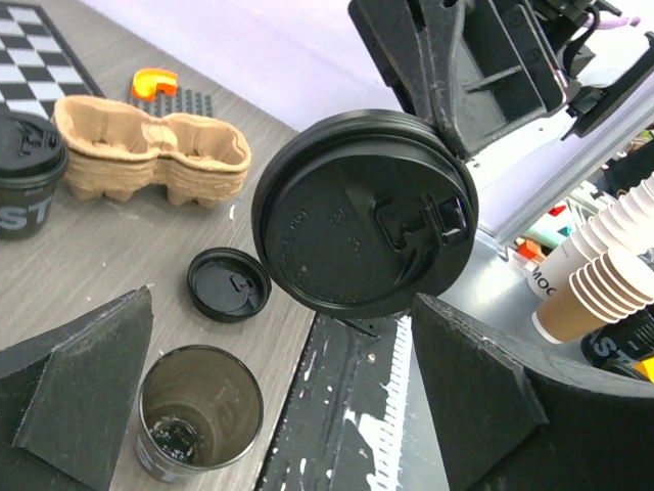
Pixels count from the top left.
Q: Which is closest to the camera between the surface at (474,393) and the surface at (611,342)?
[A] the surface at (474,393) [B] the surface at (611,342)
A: A
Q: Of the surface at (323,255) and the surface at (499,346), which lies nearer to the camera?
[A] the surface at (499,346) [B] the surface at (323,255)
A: A
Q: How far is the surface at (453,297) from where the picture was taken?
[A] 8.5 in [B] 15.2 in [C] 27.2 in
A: C
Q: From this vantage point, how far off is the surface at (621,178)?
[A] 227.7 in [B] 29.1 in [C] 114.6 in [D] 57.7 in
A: D
